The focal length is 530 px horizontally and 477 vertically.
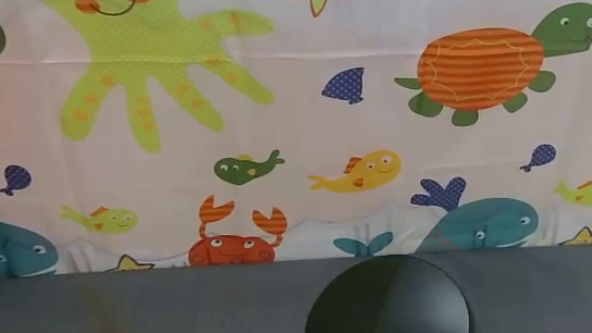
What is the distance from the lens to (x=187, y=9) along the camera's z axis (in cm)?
54.9

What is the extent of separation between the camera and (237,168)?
65.6cm

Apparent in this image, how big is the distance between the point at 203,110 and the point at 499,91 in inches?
13.46

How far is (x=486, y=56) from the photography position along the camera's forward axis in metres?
0.570

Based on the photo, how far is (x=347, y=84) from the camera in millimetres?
588

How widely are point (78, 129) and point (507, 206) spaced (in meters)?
0.542

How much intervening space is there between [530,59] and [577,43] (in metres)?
0.054

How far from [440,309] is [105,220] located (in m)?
0.467

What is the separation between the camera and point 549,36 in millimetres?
558

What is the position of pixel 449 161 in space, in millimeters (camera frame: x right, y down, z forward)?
(196, -8, 650)

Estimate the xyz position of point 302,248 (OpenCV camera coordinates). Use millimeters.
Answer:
(11, 124, 729)

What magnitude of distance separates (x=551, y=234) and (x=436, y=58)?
1.154 ft

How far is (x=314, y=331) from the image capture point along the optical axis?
0.402 metres

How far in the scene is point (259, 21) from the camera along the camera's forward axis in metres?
0.554

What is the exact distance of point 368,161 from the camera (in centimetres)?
65.1

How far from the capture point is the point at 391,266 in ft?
1.366

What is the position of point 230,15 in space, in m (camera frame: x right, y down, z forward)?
(-0.064, -0.169, 0.550)
